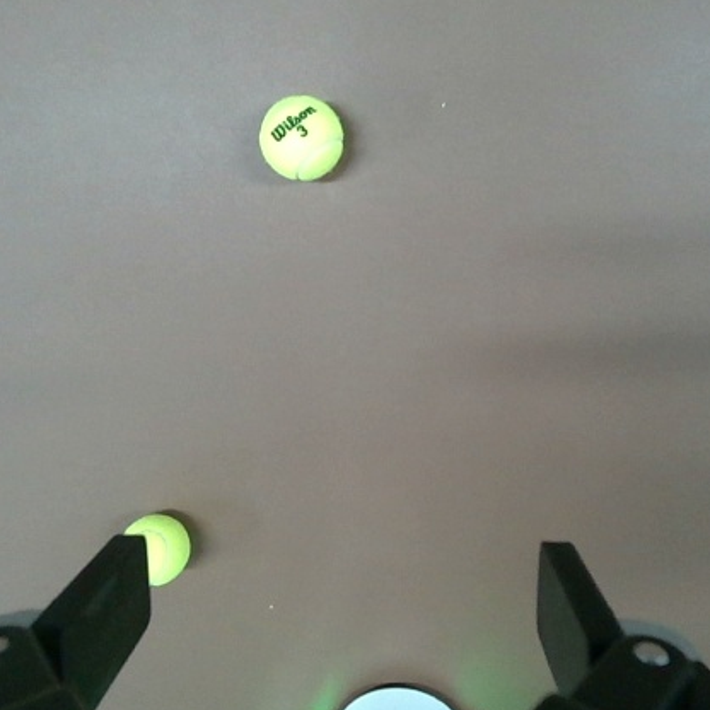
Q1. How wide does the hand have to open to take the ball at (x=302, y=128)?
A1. Best guess: 6.6 cm.

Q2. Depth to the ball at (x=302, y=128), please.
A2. Maybe 52.9 cm.

